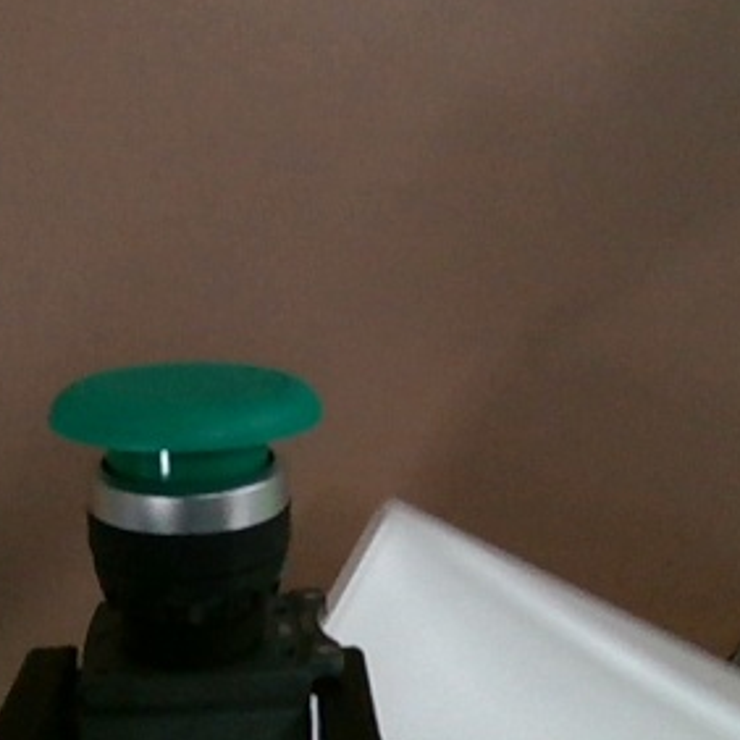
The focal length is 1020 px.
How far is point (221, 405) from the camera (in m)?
0.140
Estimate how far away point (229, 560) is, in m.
0.137
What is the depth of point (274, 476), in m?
0.141
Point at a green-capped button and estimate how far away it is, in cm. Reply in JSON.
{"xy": [177, 429], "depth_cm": 13.5}
